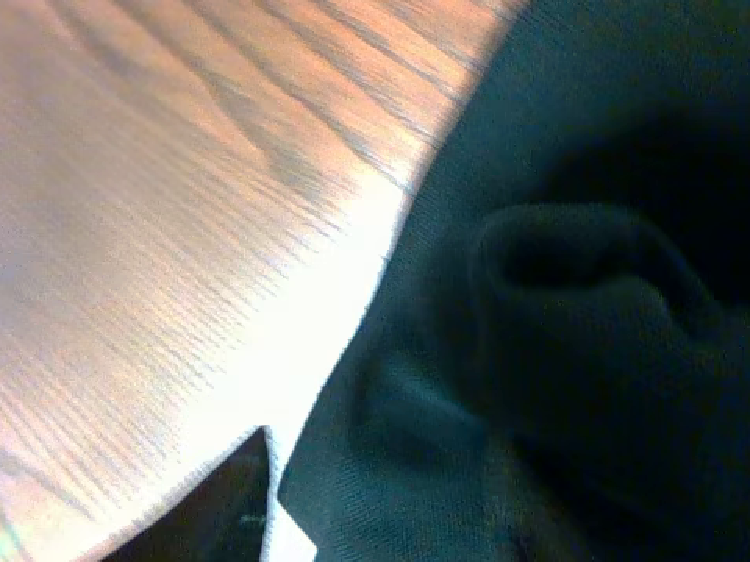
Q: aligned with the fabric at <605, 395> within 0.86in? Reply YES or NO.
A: NO
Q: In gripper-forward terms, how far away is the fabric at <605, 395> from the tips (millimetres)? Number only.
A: 12
